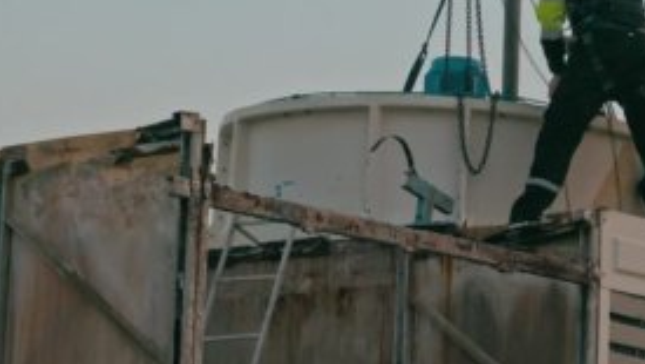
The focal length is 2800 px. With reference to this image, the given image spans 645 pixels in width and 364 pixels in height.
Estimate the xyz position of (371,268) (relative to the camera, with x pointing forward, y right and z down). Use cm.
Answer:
(1663, 29, 51)

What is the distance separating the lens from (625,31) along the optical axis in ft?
52.3

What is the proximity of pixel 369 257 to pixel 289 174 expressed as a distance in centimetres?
83

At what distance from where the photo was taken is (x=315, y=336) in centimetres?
1689

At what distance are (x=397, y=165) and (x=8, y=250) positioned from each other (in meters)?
3.06

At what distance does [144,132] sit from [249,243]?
3.69 m

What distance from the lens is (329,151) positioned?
1694 centimetres

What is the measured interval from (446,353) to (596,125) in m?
1.76

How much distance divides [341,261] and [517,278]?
148 cm

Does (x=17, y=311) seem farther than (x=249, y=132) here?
No

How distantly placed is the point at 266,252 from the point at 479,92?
64.6 inches

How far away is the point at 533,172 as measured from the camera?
52.1ft

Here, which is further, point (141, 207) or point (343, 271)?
point (343, 271)

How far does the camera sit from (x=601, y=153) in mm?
16755

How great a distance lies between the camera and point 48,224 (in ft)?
46.9

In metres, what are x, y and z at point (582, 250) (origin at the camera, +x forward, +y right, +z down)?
(15.05, 1.40, 0.37)

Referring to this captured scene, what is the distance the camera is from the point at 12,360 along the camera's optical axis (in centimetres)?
1429

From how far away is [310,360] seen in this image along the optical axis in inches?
663

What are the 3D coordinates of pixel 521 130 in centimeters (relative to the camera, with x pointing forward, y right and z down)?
(1681, 120, -31)

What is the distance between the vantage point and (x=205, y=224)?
13421 mm

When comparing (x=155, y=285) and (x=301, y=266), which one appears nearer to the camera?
(x=155, y=285)
